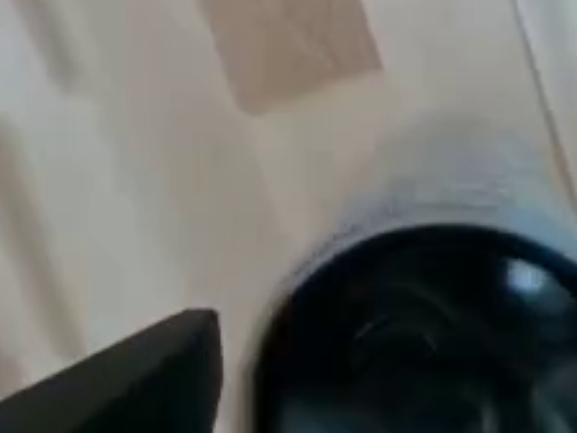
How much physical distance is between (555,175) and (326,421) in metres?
0.161

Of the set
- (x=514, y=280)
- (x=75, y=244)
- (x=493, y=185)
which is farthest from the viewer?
(x=75, y=244)

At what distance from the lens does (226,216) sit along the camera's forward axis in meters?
0.265

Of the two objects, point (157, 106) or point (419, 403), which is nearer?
point (419, 403)

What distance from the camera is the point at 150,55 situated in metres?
0.259

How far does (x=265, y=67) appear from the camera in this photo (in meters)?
0.253

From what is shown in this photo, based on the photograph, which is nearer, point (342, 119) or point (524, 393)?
point (524, 393)

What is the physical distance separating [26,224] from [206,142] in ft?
0.211

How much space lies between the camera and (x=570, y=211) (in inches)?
9.57

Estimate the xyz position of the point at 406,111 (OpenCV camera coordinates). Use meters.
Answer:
(0.036, -0.032, 0.247)

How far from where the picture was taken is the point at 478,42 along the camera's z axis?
239 millimetres

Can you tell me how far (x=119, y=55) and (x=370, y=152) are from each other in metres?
0.081

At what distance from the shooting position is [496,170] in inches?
9.65

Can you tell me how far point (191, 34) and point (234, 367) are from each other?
106 millimetres

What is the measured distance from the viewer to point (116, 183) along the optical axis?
27.0cm

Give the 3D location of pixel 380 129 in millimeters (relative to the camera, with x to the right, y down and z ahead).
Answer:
(29, -26, 250)

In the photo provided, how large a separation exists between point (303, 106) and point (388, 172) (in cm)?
3.2

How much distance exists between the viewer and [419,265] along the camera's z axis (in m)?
0.099

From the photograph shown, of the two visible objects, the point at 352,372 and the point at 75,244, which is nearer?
the point at 352,372

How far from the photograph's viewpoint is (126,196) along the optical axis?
27.0 centimetres

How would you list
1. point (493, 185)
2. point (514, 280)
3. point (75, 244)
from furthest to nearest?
point (75, 244) > point (493, 185) > point (514, 280)

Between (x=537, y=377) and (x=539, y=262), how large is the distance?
1.4 centimetres

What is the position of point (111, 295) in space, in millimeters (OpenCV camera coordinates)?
(-55, 25, 278)
